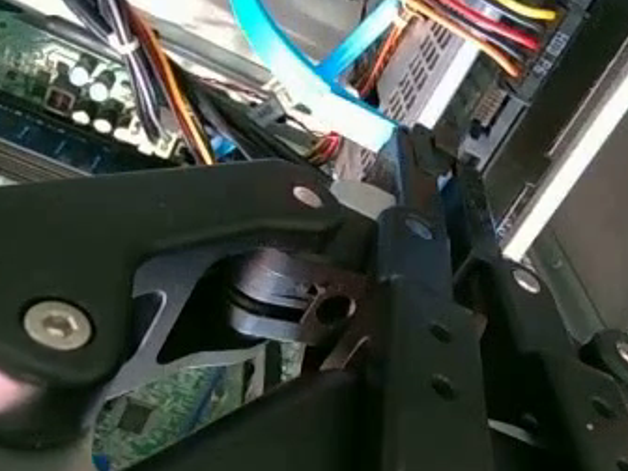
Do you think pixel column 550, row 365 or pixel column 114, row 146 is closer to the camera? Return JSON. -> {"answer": "pixel column 550, row 365"}
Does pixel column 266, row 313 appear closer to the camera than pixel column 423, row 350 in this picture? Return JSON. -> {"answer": false}
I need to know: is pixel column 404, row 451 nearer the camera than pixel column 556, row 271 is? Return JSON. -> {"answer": true}
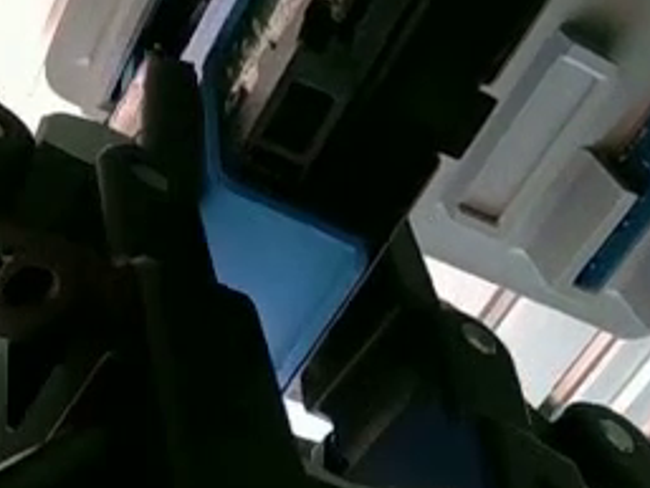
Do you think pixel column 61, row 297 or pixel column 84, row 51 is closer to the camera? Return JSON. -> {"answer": "pixel column 61, row 297"}
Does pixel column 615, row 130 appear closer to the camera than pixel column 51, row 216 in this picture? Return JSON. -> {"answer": false}
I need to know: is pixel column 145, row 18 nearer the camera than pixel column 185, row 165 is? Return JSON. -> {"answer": false}
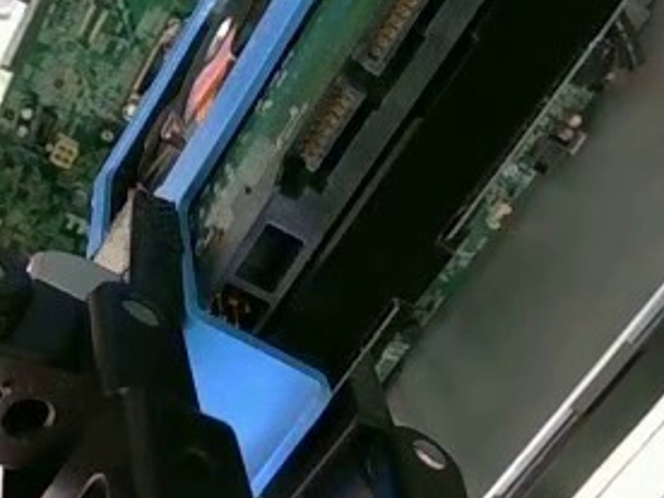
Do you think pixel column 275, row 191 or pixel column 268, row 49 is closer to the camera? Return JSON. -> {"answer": "pixel column 275, row 191"}
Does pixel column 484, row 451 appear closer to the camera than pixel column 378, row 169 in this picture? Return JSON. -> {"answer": false}
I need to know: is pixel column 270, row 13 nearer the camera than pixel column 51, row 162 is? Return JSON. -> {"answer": true}
